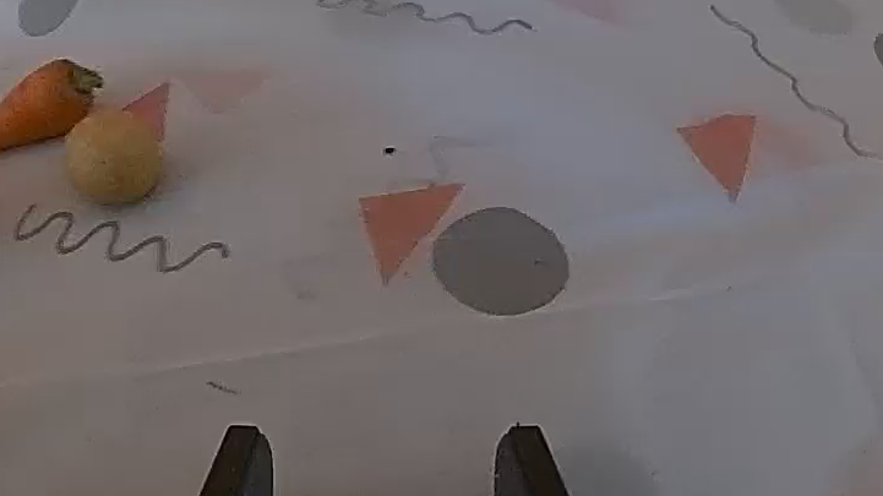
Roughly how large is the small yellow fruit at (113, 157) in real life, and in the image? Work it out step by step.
Real size ≈ 2.4 cm
Opposite edges: (113, 110), (113, 205)
Size in pixels = 205 - 110 = 95 px
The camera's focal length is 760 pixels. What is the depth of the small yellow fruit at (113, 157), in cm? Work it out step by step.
Depth = focal length * real size / size in pixels = 760 * 2.4 / 95 = 19.2 cm
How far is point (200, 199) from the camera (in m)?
0.188
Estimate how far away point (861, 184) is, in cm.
16.4
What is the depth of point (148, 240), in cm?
18.1
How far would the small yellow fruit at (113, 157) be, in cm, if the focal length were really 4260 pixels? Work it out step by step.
Depth = focal length * real size / size in pixels = 4260 * 2.4 / 95 = 107.6 cm
